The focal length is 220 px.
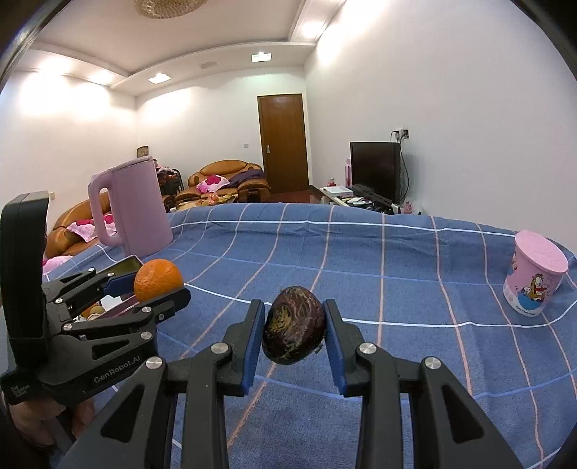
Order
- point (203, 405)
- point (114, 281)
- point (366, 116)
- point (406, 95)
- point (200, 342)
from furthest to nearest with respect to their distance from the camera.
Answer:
point (366, 116), point (406, 95), point (200, 342), point (114, 281), point (203, 405)

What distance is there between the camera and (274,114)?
376.8 centimetres

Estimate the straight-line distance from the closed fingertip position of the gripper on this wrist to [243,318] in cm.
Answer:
13.1

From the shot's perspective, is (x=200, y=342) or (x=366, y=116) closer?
(x=200, y=342)

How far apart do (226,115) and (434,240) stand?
4436 mm

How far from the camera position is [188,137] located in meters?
3.63

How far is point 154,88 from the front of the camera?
9.897 ft

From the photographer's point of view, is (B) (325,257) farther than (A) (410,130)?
No

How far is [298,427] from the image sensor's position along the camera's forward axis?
0.12m

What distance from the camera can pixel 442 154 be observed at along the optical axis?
1006 mm

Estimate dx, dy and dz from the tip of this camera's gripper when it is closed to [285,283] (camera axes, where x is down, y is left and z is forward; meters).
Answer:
(0.011, 0.009, 0.166)

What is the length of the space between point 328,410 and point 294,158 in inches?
177.10

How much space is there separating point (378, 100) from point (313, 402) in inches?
82.89

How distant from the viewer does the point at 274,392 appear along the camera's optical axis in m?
0.15

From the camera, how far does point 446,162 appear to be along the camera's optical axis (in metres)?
1.00

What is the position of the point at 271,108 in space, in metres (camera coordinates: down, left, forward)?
(-2.729, 0.382, 3.712)

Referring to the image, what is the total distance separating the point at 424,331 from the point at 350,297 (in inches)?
3.96

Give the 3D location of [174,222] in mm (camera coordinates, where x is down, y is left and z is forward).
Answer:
(-68, 303, 517)

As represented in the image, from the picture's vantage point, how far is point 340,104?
2.30 meters

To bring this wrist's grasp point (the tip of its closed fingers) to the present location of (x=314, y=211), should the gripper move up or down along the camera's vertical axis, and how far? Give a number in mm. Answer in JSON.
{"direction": "up", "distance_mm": 101}

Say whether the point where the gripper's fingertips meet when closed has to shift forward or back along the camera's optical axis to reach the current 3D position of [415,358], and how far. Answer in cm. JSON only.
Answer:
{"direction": "forward", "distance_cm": 3.1}

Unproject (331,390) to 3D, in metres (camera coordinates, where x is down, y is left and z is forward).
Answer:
(0.115, -0.033, 0.150)

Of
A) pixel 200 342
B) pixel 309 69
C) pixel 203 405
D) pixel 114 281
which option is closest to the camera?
pixel 203 405

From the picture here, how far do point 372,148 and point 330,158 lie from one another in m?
1.62

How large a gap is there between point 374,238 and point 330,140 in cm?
308.4

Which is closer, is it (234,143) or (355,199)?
(355,199)

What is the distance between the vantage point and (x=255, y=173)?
11.432ft
